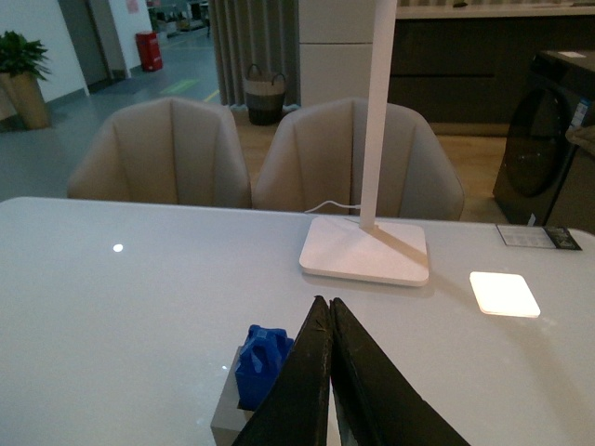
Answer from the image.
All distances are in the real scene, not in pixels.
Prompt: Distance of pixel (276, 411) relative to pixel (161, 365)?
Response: 48.7 cm

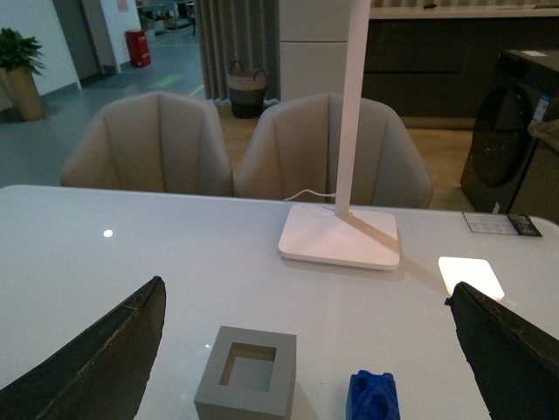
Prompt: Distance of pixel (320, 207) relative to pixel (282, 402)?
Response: 47.0 cm

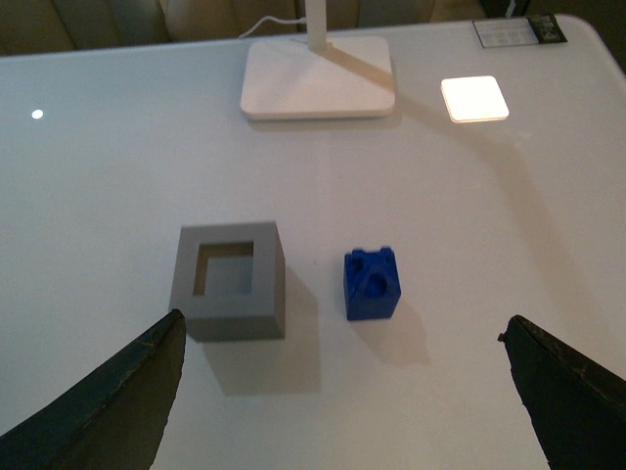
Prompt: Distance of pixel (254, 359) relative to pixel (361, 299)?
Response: 12.1 cm

